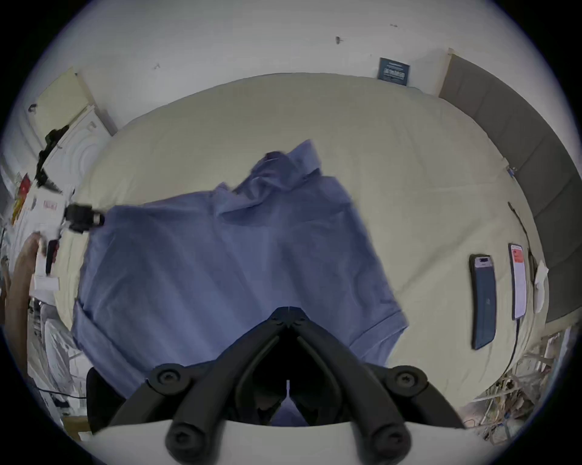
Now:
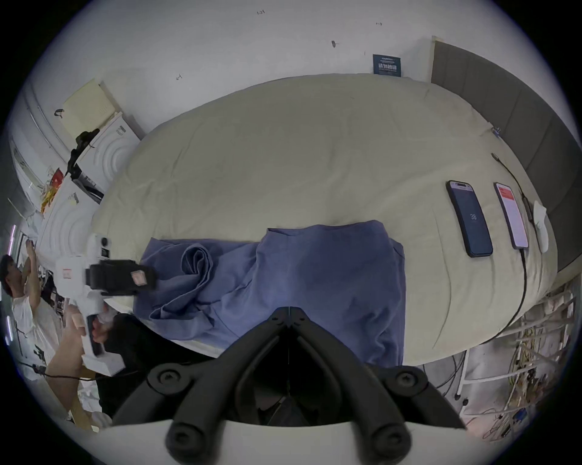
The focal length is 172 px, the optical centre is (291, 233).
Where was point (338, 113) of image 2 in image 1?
[345, 132]
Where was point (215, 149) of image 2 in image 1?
[174, 174]
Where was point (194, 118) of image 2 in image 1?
[166, 117]
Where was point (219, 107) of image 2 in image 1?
[195, 105]
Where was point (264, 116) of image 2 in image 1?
[243, 125]
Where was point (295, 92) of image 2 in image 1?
[287, 92]
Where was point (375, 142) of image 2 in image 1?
[397, 192]
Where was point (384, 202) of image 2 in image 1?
[402, 305]
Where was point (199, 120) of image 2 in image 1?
[169, 120]
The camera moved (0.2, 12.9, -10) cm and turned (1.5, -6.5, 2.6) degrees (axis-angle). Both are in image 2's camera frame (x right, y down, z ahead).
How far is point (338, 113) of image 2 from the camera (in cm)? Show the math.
Same point in image 1: (345, 132)
Lens distortion: too large to triangulate
Depth ≈ 37.8 cm
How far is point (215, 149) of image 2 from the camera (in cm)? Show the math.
Same point in image 1: (174, 174)
Lens distortion: too large to triangulate
Depth ≈ 40.6 cm
